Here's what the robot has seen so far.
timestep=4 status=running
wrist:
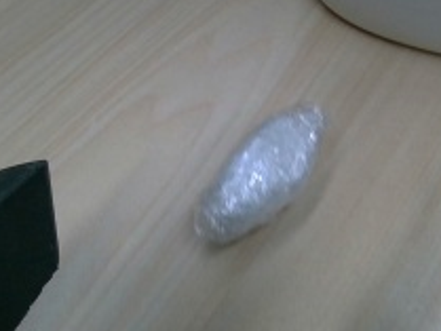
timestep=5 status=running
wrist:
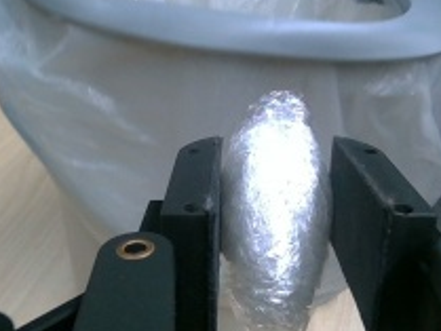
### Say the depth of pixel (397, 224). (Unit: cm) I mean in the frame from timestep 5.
7.0

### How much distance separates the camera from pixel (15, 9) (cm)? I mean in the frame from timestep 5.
17.6

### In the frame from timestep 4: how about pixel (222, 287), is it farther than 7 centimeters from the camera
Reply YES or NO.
YES

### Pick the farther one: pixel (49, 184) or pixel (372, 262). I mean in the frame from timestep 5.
pixel (49, 184)

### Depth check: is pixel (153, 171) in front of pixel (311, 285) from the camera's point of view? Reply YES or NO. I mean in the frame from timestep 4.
NO

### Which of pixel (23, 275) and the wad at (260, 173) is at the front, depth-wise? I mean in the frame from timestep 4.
pixel (23, 275)

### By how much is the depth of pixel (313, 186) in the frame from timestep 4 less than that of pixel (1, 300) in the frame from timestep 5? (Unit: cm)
18.5

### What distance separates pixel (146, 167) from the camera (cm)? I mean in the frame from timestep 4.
16.5

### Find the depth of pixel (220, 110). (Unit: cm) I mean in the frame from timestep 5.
17.0

